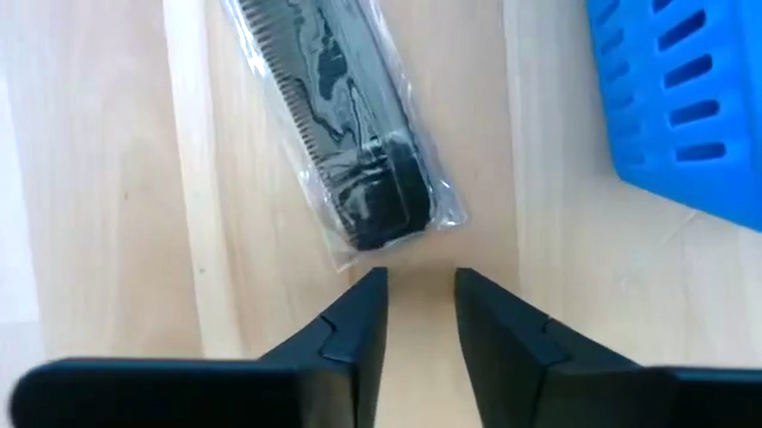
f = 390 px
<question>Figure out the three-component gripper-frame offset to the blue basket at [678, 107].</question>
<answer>4.5 centimeters to the right / 5.0 centimeters up / 2.2 centimeters back</answer>
